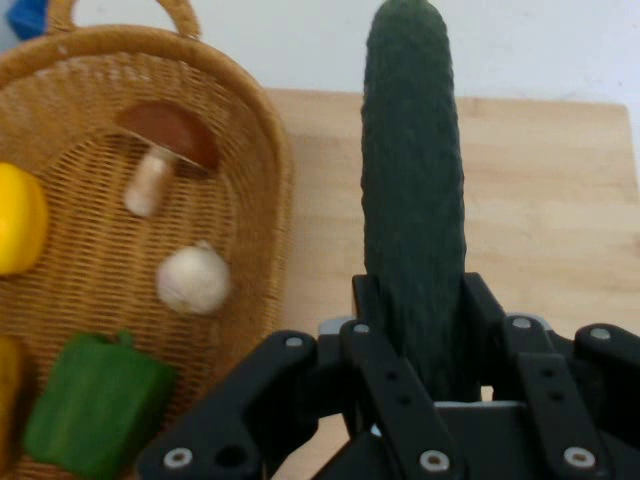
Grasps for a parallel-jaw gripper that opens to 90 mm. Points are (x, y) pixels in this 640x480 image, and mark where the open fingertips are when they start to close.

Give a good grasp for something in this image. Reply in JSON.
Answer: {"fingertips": [[148, 313], [241, 262]]}

